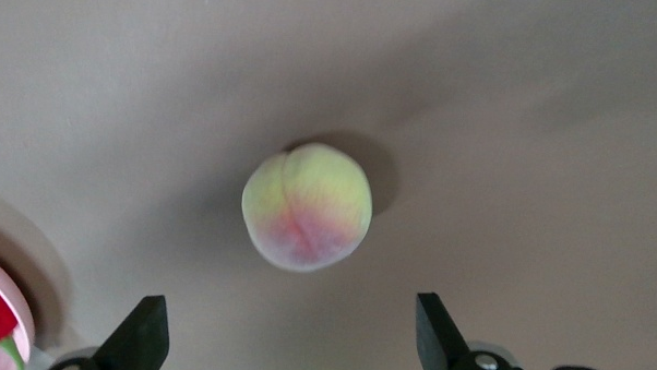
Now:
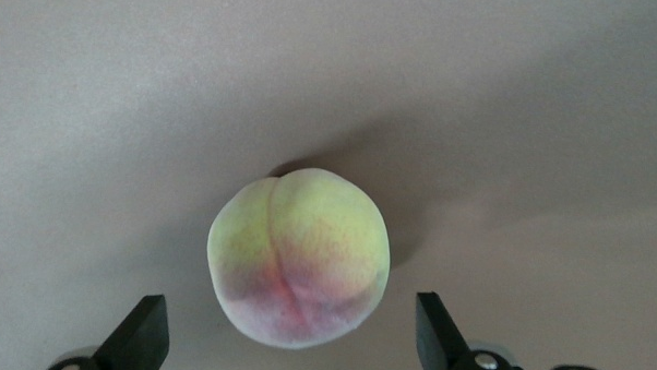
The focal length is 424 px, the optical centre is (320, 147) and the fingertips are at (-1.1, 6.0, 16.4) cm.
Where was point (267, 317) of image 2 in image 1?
[286, 247]
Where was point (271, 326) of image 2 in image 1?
[288, 253]
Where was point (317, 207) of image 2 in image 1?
[315, 172]
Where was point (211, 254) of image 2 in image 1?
[245, 208]
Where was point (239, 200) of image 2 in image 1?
[261, 170]
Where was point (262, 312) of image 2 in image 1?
[282, 244]
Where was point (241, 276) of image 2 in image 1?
[267, 221]
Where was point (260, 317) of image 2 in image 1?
[280, 247]
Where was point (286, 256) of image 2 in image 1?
[296, 206]
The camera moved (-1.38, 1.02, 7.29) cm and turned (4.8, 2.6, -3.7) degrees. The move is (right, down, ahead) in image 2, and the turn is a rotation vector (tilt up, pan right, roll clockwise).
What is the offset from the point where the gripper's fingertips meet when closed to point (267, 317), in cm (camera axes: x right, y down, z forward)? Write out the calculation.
Same point in image 1: (286, 247)
Lens distortion: small
Without the rotation = (286, 247) rotated by (-4.8, -2.6, 3.7) degrees = (258, 283)
Disparity in y = 283 - 317 = -34 px
Pixels from centre = 283 - 147 = 136 px
Depth = (focal length · move down - pixels from centre · move ahead) / disparity = (424 · 1.02 - 136 · 7.29) / (-34) = (432.48 - 991.44) / (-34) = -558.96 / (-34) = 16.4 cm
Right of the camera = (x - centre x) · depth / focal length = (267 - 320) · 16.4 / 424 = -2.0 cm
Down from the camera = (y - centre y) · depth / focal length = (317 - 147) · 16.4 / 424 = 6.6 cm
Offset = (right, down, depth) - fingertips = (-2.0, 6.6, 16.4) - (-1.1, 6.0, 16.4) = (-0.9, 0.6, 0.0) cm
Between the fingers? yes
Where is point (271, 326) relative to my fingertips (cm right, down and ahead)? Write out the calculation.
Same point in image 1: (288, 253)
Lens distortion: small
Without the rotation = (288, 253) rotated by (-4.8, -2.6, 3.7) degrees = (259, 289)
Disparity in y = 289 - 326 = -37 px
Pixels from centre = 289 - 147 = 142 px
Depth = (focal length · move down - pixels from centre · move ahead) / disparity = (424 · 1.02 - 142 · 7.29) / (-37) = (432.48 - 1035.18) / (-37) = -602.7 / (-37) = 16.3 cm
Right of the camera = (x - centre x) · depth / focal length = (271 - 320) · 16.3 / 424 = -1.9 cm
Down from the camera = (y - centre y) · depth / focal length = (326 - 147) · 16.3 / 424 = 6.9 cm
Offset = (right, down, depth) - fingertips = (-1.9, 6.9, 16.3) - (-1.1, 6.0, 16.4) = (-0.8, 0.9, -0.1) cm
Between the fingers? yes
